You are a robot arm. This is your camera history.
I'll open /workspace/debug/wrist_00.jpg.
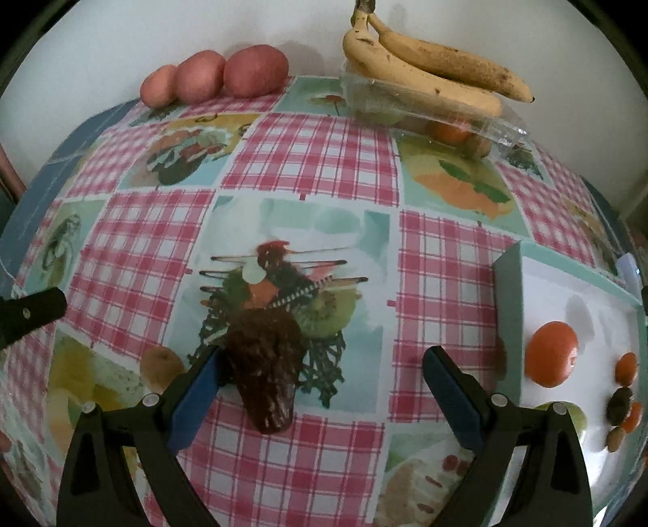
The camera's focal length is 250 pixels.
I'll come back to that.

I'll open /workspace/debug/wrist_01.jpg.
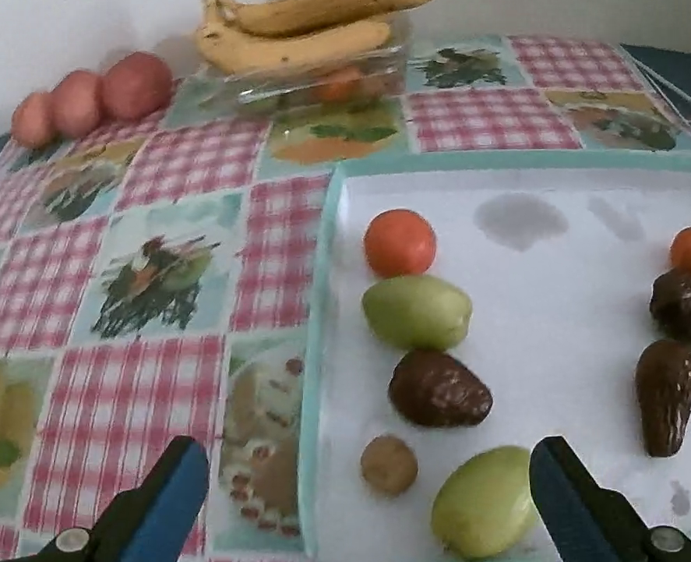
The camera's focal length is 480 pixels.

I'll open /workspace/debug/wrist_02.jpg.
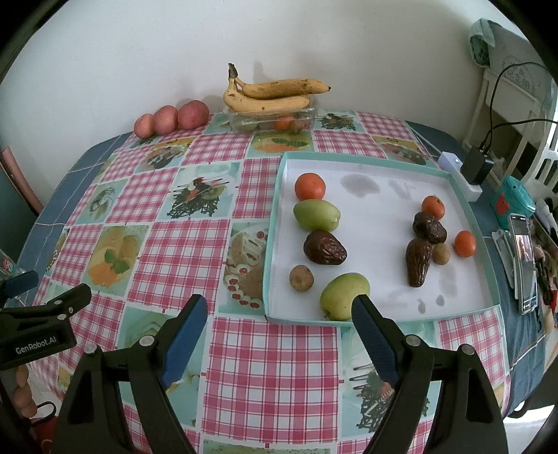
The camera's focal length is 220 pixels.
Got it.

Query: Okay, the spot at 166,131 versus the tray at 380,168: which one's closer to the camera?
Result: The tray at 380,168.
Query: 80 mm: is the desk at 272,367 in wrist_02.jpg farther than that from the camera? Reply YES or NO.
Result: YES
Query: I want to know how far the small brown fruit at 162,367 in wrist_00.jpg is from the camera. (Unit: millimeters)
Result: The small brown fruit at 162,367 in wrist_00.jpg sits about 94 mm away.
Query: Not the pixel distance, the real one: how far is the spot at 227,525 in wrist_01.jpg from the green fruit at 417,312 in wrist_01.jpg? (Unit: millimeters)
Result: Roughly 133 mm.
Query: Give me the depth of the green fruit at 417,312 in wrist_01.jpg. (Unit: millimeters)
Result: 212 mm or so.
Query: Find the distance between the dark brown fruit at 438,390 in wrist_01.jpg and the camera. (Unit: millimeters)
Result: The depth is 194 mm.
